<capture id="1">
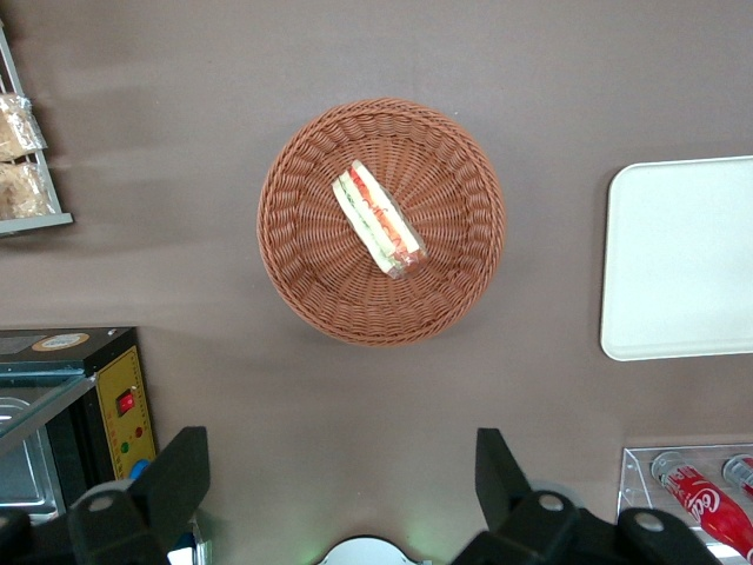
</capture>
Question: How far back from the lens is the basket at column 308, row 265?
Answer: ~0.595 m

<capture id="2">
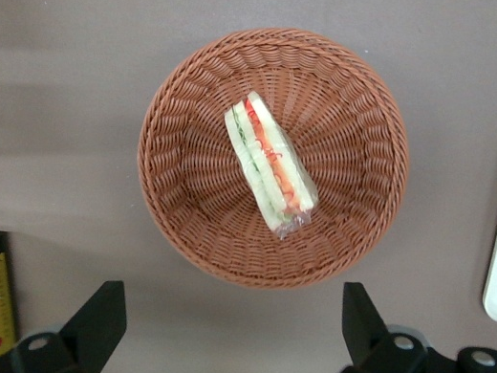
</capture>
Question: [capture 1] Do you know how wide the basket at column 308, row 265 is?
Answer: ~0.292 m

